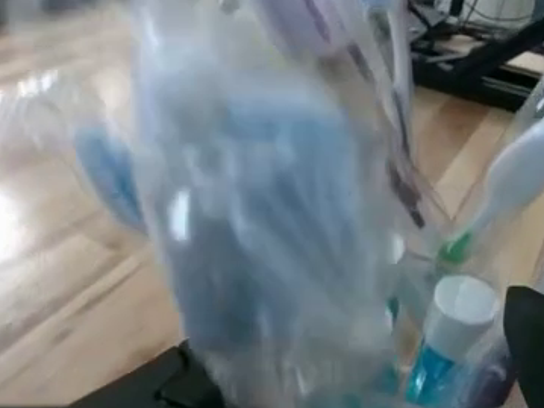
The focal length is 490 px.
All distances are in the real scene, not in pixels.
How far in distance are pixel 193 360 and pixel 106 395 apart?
0.47 inches

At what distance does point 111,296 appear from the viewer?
0.29 meters

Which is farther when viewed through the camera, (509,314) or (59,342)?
(59,342)

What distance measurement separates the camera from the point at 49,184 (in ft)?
1.24

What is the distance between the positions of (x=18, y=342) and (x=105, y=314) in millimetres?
41

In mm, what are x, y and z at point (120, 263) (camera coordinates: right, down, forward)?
(-90, 36, 313)

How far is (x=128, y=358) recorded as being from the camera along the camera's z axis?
0.26 metres

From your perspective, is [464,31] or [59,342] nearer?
[59,342]

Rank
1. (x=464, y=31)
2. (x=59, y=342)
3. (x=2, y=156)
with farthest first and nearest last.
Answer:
(x=464, y=31)
(x=2, y=156)
(x=59, y=342)

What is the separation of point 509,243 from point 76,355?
27.0 centimetres

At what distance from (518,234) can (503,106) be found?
0.20 metres

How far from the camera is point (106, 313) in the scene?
283 millimetres

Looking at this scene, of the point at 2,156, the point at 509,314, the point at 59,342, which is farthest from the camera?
the point at 2,156

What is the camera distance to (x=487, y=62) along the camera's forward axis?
18.28 inches

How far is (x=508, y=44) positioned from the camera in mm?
442

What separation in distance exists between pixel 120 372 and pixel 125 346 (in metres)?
0.02

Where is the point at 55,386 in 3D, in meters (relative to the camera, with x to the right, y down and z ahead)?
(-0.102, 0.087, 0.247)

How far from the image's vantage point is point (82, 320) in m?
0.28

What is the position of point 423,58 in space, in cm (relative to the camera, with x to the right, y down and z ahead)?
(16.7, -16.0, 52.6)

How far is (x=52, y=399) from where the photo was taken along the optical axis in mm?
242

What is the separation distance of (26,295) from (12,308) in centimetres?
1.0

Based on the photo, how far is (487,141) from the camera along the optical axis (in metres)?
0.43
